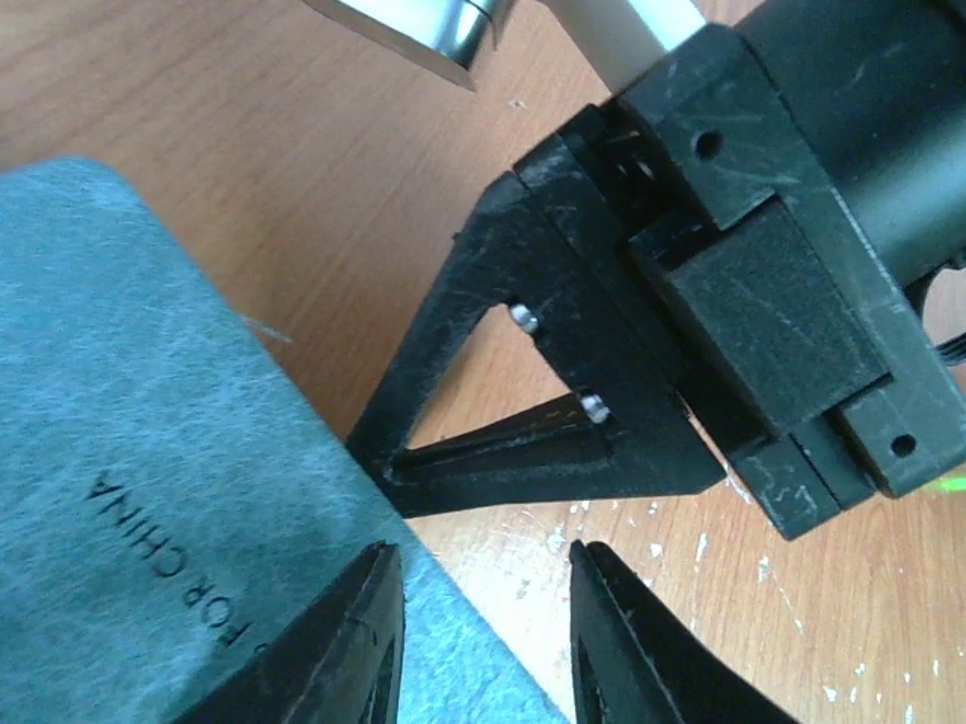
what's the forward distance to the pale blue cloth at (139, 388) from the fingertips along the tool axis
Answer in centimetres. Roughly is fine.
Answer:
Approximately 1 centimetre
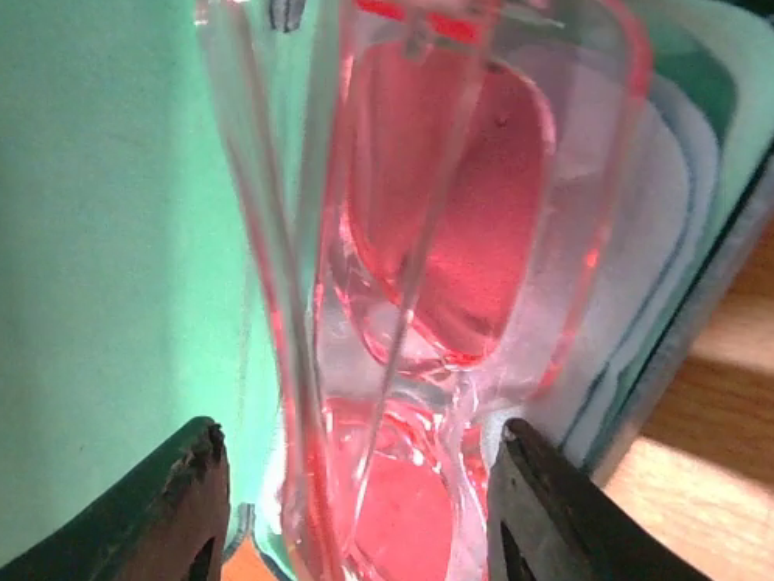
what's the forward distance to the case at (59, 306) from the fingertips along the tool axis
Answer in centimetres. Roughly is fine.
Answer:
Approximately 1 centimetre
